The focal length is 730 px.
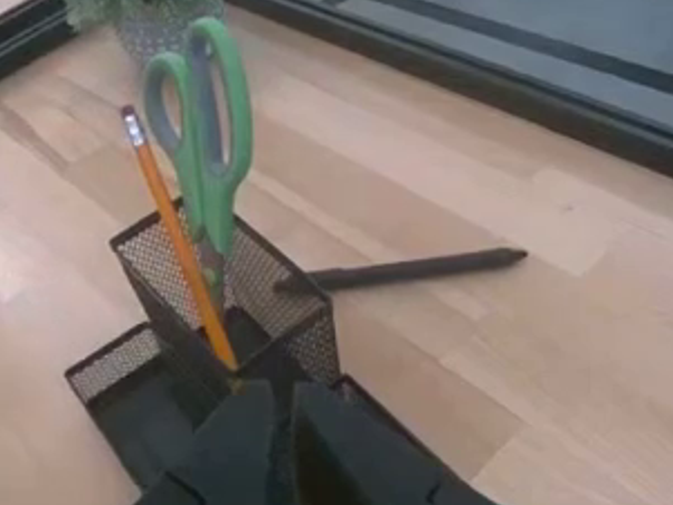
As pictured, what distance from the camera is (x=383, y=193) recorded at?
1.625 feet

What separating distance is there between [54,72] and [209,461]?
2.174 feet

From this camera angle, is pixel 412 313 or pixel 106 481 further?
pixel 412 313

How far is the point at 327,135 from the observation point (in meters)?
0.544

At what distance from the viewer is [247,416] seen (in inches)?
3.45

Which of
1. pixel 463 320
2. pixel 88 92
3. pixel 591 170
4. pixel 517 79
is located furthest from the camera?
pixel 88 92

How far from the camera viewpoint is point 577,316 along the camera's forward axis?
1.352 feet

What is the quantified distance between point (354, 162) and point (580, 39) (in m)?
2.035

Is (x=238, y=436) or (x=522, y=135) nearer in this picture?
(x=238, y=436)

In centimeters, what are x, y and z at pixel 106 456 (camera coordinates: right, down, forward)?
(-12.4, 11.0, 36.9)

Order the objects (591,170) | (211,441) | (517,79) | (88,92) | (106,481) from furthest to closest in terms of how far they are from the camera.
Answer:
(88,92) > (517,79) > (591,170) > (106,481) > (211,441)

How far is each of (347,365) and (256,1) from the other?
415 millimetres

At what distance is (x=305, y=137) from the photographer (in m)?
0.546

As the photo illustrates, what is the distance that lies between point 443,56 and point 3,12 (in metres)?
0.472

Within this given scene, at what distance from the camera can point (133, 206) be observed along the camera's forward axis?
0.509 metres

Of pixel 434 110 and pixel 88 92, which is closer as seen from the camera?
pixel 434 110

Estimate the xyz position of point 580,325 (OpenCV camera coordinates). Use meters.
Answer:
(0.128, 0.040, 0.407)

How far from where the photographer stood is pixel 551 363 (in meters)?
0.392

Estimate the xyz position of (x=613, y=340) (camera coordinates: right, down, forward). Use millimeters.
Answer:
(142, 47, 399)

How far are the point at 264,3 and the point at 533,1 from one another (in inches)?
80.92

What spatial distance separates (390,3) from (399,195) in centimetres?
230.8

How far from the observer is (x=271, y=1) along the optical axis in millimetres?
669

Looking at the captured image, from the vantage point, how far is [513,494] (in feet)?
1.128
